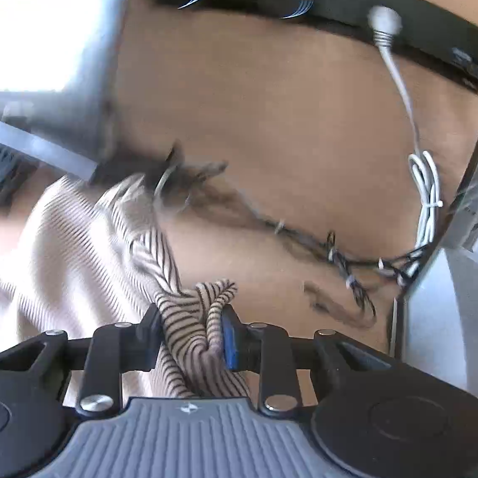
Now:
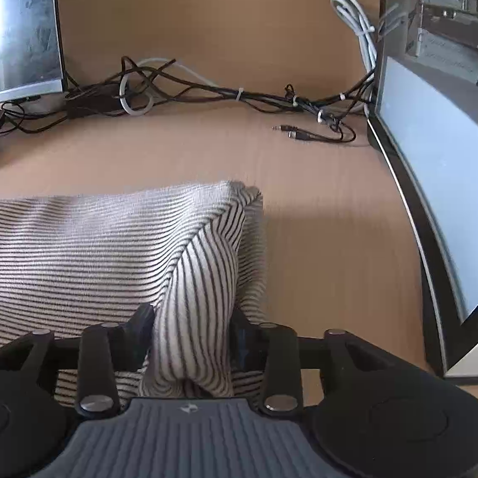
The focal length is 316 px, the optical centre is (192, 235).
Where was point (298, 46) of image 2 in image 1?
[355, 197]
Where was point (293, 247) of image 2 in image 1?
hidden
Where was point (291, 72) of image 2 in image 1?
[339, 222]
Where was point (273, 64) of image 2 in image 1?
[324, 208]
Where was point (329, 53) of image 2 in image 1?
[385, 213]
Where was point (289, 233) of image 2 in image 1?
hidden
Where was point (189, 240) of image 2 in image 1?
hidden
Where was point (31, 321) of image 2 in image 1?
out of view
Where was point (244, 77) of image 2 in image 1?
[290, 211]
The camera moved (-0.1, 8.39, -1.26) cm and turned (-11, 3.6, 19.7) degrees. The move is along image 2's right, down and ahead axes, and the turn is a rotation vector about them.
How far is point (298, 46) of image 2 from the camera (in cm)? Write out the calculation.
Match in image 1: (355, 197)
Lens distortion: too large to triangulate
Depth by eye ~ 37.3 cm
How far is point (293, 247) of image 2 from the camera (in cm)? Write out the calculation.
Match in image 1: hidden, so can't triangulate
Depth by eye ~ 22.7 cm
